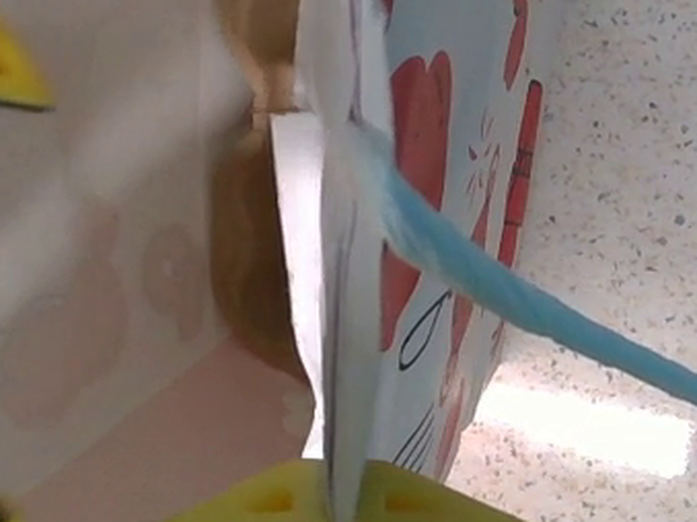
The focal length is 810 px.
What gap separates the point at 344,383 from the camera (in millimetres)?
82

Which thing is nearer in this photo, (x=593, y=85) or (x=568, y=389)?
(x=593, y=85)

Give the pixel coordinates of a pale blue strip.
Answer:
(589,336)

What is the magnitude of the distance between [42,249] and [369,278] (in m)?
0.193

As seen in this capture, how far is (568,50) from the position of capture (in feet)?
0.999

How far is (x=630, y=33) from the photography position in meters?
0.296

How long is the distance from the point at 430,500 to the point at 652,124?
25.5 cm

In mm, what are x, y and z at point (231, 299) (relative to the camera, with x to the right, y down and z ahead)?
(-48, 15, 334)

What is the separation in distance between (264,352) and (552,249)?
12.4 cm

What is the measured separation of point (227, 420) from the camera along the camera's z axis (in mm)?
308

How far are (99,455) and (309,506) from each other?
0.717 feet

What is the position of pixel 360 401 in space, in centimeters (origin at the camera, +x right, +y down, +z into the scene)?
(0.1, 1.4, 8.2)

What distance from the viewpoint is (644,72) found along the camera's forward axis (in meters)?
0.297

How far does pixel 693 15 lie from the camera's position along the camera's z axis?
288 millimetres

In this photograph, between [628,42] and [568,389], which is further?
[568,389]

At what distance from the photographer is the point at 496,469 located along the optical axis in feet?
1.143

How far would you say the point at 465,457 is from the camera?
352 mm

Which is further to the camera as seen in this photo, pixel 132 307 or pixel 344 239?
pixel 132 307
